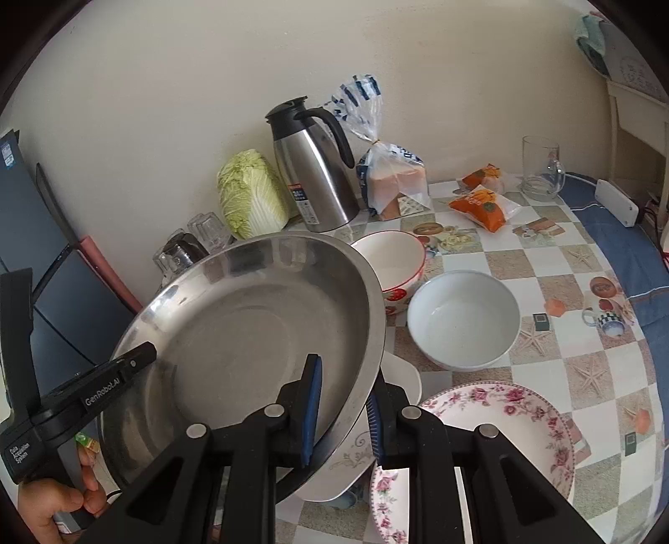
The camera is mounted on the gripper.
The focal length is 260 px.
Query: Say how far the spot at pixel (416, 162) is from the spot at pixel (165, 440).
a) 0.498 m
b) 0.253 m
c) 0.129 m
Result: a
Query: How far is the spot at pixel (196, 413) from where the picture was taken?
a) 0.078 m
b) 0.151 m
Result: b
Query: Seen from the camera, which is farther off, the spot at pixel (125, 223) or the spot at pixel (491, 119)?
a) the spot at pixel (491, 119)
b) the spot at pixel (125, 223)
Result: b
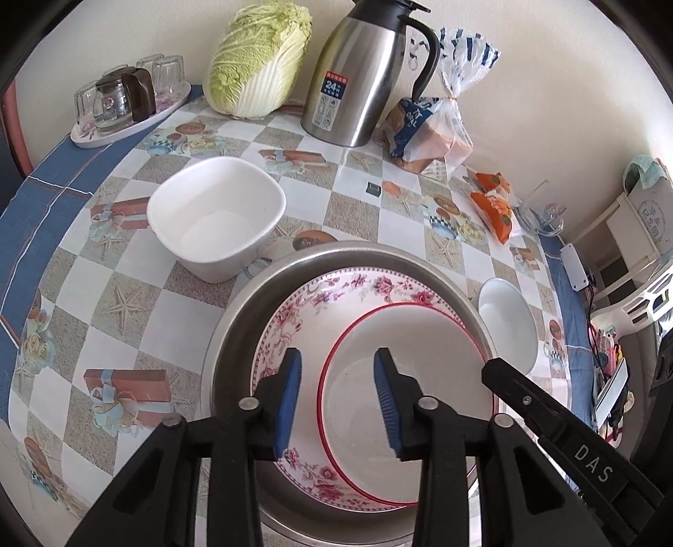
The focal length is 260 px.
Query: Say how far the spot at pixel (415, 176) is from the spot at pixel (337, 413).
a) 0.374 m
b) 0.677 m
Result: a
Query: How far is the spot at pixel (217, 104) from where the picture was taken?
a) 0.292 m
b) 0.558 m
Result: a
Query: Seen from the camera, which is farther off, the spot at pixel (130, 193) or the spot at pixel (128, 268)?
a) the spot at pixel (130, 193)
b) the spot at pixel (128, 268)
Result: a
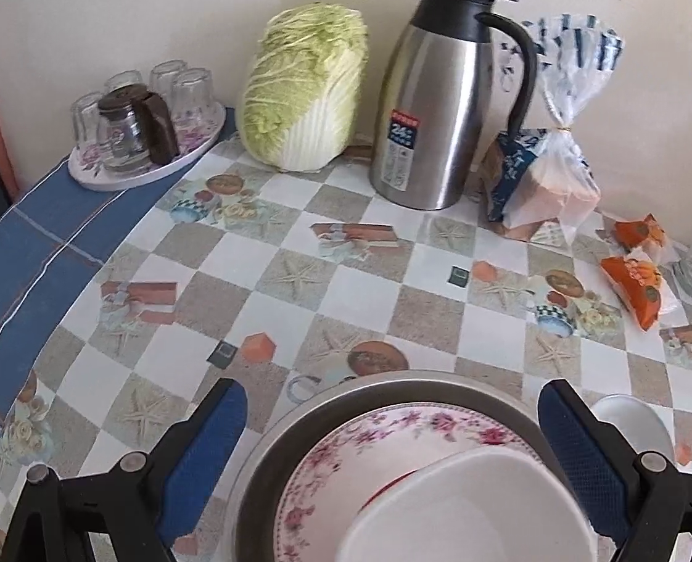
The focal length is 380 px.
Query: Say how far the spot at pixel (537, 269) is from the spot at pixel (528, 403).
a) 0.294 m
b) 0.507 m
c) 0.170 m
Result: c
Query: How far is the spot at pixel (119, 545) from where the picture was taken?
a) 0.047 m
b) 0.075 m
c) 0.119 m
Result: a
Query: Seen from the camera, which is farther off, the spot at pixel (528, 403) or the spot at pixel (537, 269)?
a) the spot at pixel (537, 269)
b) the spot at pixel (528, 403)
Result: a
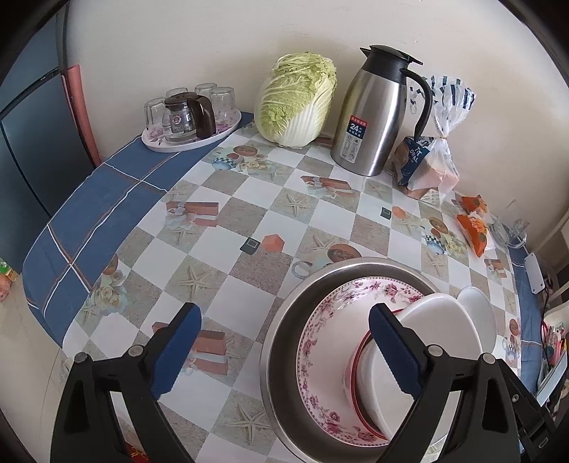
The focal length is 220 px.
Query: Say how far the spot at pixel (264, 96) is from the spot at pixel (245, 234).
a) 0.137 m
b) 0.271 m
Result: b
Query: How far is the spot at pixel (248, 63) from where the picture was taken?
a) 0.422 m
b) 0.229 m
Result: a
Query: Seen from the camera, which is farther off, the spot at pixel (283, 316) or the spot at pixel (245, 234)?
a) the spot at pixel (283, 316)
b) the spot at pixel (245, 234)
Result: b
